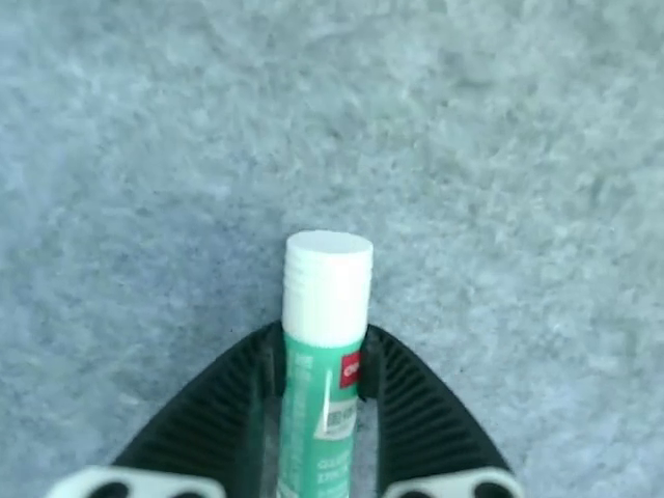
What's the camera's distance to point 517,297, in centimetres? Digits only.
11.9
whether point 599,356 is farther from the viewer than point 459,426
yes
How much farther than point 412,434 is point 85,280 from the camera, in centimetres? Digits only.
3.1
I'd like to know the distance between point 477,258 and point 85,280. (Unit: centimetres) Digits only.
9.9
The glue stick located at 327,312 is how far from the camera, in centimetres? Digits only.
10.4
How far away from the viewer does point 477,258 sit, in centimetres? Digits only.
11.6
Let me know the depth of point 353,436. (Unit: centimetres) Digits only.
11.8
